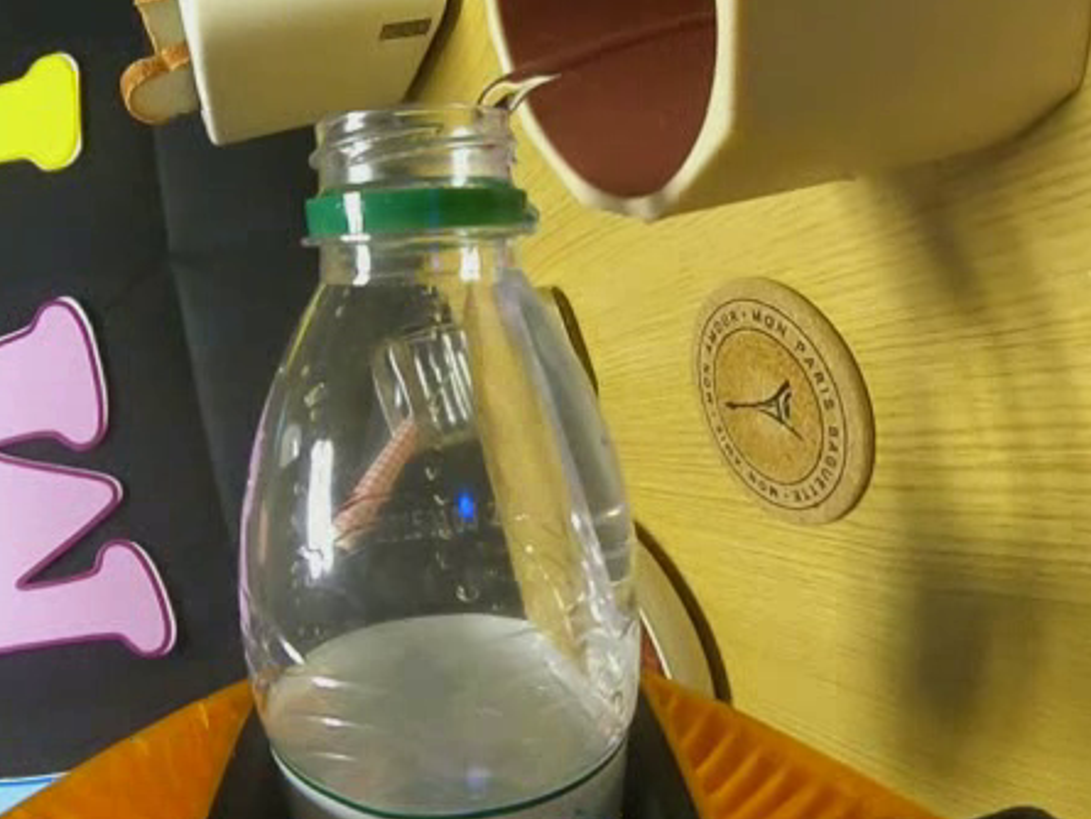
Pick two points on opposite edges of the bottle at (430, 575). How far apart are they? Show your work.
Real size ≈ 5.4 cm
Edge pixels: (241, 586), (630, 565)
Size in the image = sqrt((630 - 241)^2 + (586 - 565)^2) = 390 px
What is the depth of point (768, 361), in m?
0.271
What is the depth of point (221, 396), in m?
0.638
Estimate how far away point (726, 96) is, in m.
0.100
